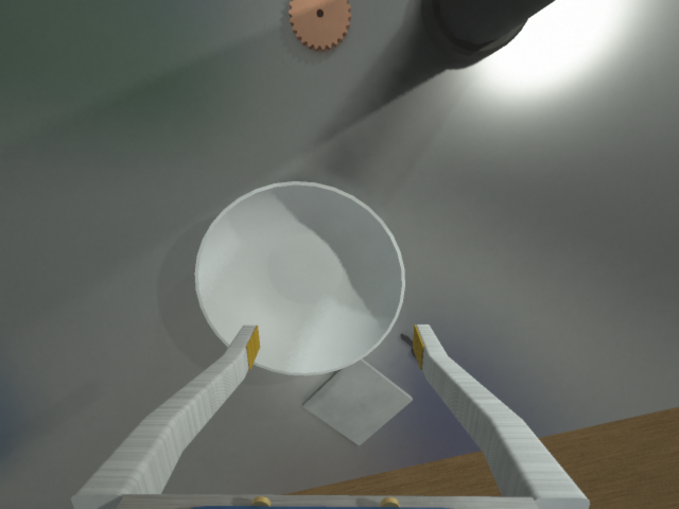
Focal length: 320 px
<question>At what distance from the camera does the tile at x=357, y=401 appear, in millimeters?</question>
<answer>Approx. 393 millimeters.</answer>
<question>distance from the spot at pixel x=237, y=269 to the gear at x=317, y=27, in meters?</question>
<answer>Approx. 0.233 meters.</answer>
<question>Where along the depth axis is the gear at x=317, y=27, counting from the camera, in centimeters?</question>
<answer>Approx. 27.1 centimeters.</answer>
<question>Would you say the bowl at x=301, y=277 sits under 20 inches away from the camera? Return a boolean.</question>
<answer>True</answer>
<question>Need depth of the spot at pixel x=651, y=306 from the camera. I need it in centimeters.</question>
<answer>Approx. 36.8 centimeters.</answer>
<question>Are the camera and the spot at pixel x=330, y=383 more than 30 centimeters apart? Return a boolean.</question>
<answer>True</answer>
